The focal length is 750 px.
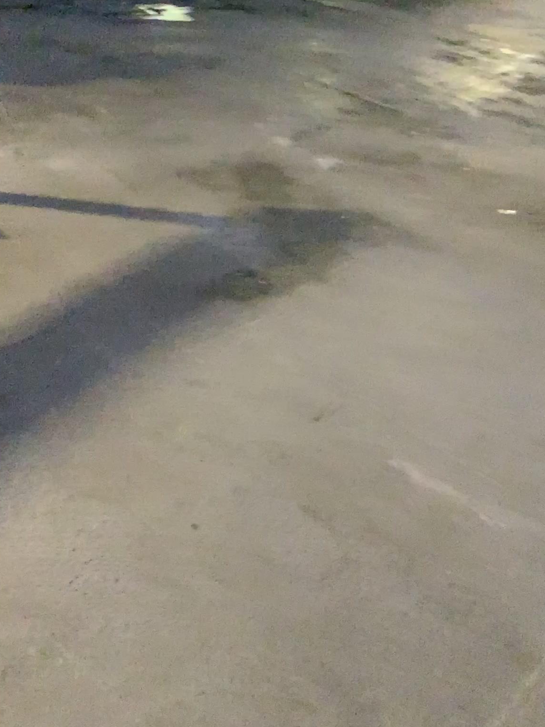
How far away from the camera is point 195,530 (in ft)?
5.74

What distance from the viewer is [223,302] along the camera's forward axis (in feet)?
8.44

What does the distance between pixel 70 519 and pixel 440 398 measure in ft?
3.62

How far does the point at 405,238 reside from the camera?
3119 millimetres

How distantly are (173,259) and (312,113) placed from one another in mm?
2003

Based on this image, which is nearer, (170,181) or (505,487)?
(505,487)

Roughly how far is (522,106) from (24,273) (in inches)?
137

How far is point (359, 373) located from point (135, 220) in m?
1.27

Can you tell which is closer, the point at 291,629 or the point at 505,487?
the point at 291,629

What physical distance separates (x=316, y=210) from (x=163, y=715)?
91.8 inches

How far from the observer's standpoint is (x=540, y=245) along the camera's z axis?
3156 millimetres

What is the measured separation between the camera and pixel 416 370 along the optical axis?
2.33 m

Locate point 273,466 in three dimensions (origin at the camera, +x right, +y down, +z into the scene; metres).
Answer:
(0.00, 0.26, 1.93)

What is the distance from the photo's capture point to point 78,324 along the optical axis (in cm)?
240

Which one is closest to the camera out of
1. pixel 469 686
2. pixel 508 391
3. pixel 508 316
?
pixel 469 686

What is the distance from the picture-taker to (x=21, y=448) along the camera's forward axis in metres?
1.93

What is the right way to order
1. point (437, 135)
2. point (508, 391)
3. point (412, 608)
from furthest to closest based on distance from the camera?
point (437, 135)
point (508, 391)
point (412, 608)

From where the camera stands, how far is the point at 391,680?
148 centimetres

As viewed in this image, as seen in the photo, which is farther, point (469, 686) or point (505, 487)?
point (505, 487)

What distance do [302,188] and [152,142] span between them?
0.87 m

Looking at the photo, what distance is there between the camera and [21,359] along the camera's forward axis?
7.31ft

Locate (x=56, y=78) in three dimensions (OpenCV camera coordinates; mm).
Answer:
(-1347, -1779, 4607)

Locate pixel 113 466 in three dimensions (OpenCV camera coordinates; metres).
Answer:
(-0.40, 0.26, 1.90)
